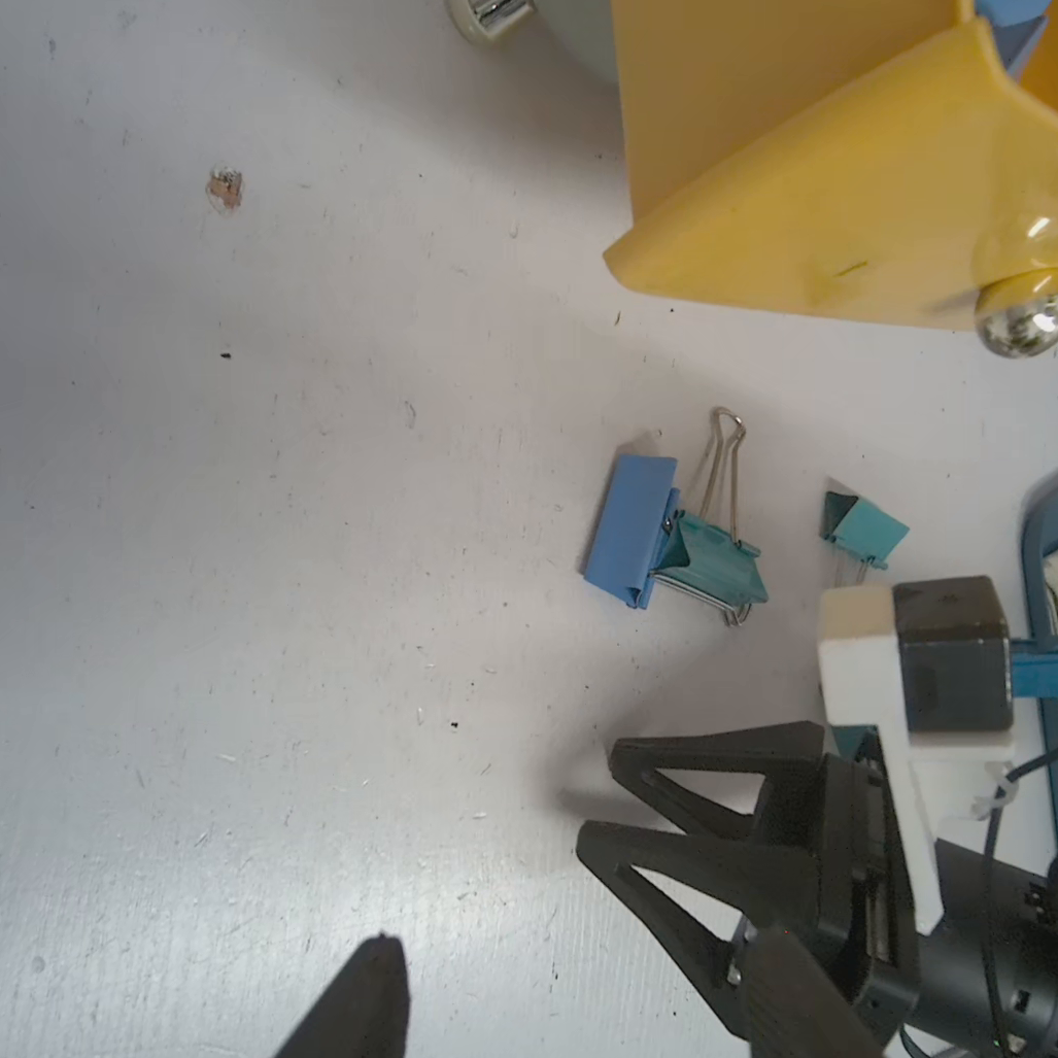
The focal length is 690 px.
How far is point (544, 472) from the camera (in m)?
0.27
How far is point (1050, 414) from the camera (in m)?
0.53
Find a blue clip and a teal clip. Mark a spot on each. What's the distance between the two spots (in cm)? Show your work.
Blue clip: at (640, 504), depth ≈ 27.2 cm
Teal clip: at (708, 564), depth ≈ 29.3 cm
Gap in the image plane ≈ 3.8 cm
Depth gap = 29.3 - 27.2 = 2.1 cm
Distance = √(gap in the image plane² + depth gap²) = √(3.8² + 2.1²) = 4.3 cm
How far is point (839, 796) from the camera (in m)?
0.23
